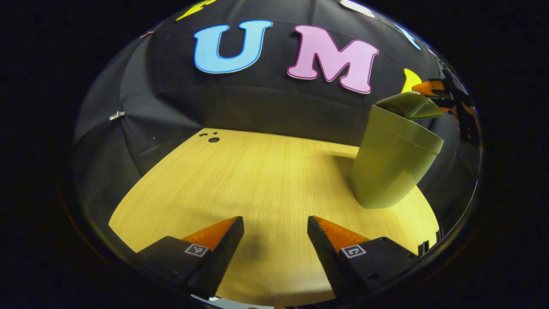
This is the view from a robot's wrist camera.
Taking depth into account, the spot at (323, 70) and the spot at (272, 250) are 645 mm apart.
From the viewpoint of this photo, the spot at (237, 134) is 672 mm away.
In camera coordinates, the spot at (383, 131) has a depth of 252 mm.
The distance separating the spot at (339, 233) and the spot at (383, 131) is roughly 300 mm.
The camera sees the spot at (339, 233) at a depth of 100 mm.
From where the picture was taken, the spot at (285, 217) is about 296 mm away.
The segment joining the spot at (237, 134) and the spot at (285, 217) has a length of 524 mm.
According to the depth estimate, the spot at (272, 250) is 219 mm from the camera.
